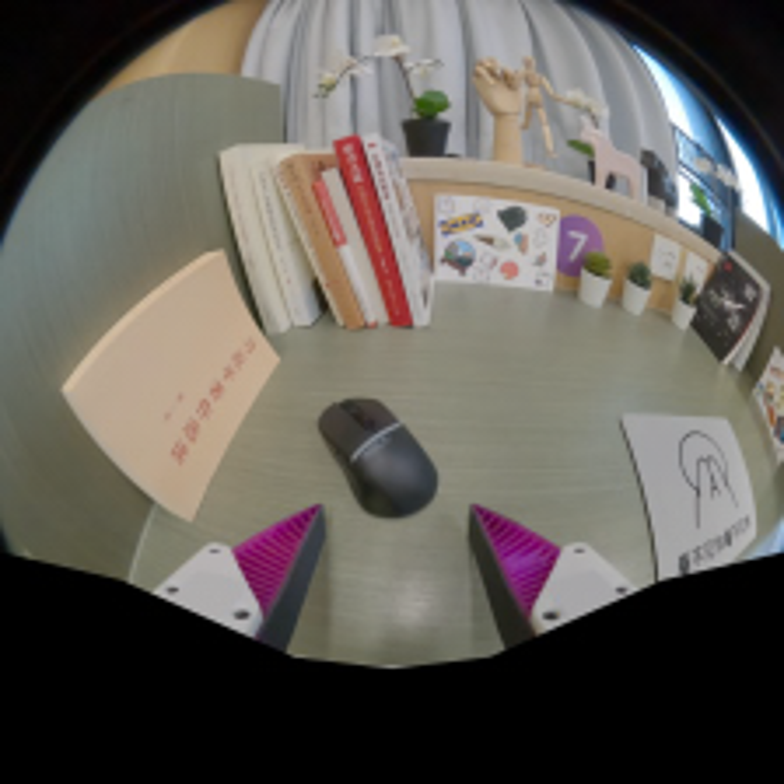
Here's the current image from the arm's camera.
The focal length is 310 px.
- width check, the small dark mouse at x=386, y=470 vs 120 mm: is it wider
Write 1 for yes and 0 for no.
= 0
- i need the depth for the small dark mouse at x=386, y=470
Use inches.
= 7.5
